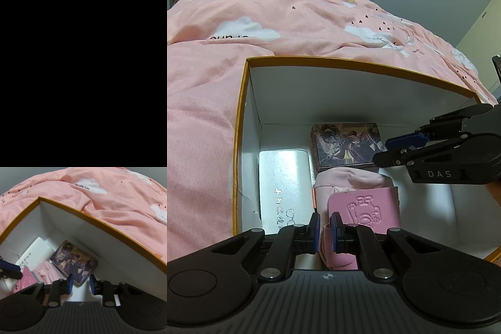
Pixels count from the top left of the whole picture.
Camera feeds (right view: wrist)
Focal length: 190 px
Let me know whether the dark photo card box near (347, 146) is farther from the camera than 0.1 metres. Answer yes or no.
Yes
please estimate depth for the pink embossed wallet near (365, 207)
Roughly 0.175 metres
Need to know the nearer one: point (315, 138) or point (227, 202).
Point (227, 202)
